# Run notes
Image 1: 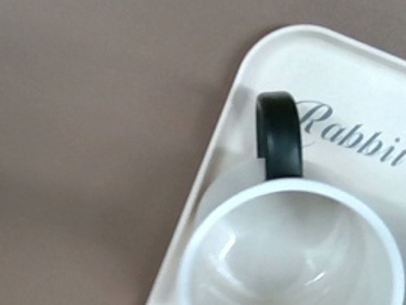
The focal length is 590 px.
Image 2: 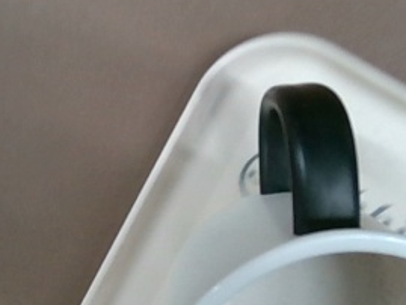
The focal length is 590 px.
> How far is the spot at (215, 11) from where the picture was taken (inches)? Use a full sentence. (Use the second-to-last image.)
Measured from the camera, the spot at (215, 11) is 12.2 in away.
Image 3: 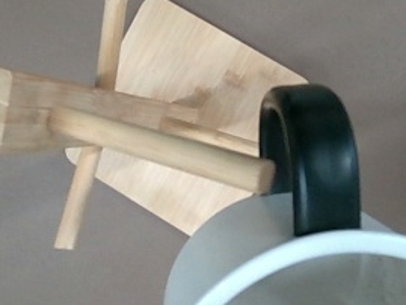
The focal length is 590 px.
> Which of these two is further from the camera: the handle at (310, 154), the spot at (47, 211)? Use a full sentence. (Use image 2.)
Given the handle at (310, 154) and the spot at (47, 211), the farther one from the lens is the spot at (47, 211).
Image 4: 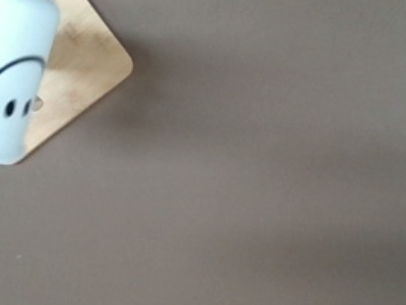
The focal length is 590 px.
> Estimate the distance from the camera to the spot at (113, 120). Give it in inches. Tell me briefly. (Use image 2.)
The spot at (113, 120) is at a depth of 8.8 in.
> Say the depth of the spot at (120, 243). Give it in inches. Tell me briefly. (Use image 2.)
The camera depth at the spot at (120, 243) is 8.8 in.
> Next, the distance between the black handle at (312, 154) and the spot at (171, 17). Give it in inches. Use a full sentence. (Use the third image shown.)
The vector from the black handle at (312, 154) to the spot at (171, 17) has a length of 15.0 in.
